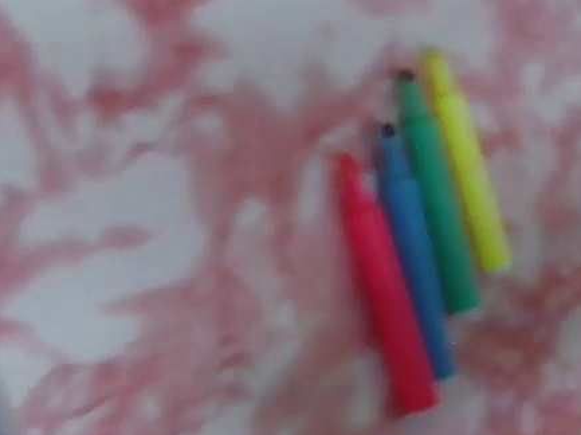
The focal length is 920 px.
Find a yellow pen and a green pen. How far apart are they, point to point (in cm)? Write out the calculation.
Yellow pen: pixel (483, 215), depth ~ 44.8 cm
Green pen: pixel (423, 138), depth ~ 41.7 cm
Offset across the image ~ 5.0 cm
Depth offset = 44.8 - 41.7 = 3.1 cm
Straight-line distance = sqrt(offset across the image**2 + depth offset**2) = sqrt(5.0**2 + 3.1**2) = 5.9 cm
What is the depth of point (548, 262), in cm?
53.6
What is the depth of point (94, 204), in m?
0.27
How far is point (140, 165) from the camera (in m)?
0.29
